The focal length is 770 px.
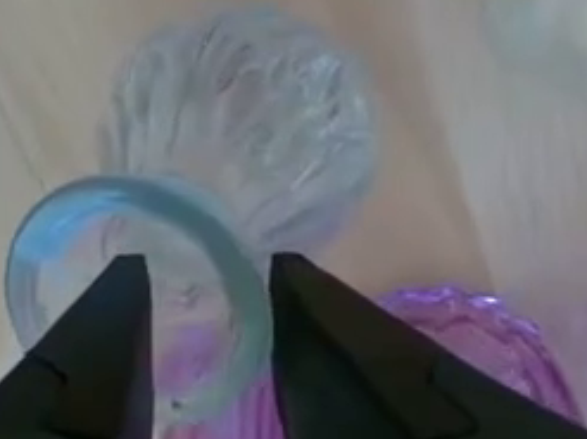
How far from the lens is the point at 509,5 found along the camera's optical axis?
0.198 meters

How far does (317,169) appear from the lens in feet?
0.690

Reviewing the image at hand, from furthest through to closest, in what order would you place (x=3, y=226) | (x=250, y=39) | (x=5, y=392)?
(x=3, y=226) > (x=250, y=39) > (x=5, y=392)

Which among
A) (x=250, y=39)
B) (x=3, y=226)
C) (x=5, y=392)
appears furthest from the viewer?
(x=3, y=226)

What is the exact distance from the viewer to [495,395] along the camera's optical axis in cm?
7.3

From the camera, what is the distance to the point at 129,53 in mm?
200

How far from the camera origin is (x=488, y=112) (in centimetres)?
20.9

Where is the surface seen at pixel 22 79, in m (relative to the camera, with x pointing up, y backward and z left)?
(0.039, -0.203, 0.075)

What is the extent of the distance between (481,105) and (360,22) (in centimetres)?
3.8

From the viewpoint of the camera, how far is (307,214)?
214 millimetres

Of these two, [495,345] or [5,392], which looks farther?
[495,345]

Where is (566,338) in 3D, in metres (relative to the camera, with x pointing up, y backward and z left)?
(-0.032, -0.235, -0.073)

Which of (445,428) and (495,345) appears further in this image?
(495,345)

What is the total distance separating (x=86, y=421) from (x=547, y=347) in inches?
7.50

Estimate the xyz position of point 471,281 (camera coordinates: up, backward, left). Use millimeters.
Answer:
(-17, -229, -47)

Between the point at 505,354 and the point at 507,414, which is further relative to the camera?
the point at 505,354

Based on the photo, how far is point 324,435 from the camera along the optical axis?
8.5cm

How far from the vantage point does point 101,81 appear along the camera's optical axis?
0.204m

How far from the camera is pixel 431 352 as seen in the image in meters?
0.080

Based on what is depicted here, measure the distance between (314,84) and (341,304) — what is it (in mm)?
122

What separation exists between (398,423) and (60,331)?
34mm

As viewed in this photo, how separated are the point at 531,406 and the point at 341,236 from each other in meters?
0.152

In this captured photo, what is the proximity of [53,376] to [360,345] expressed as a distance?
0.099 ft
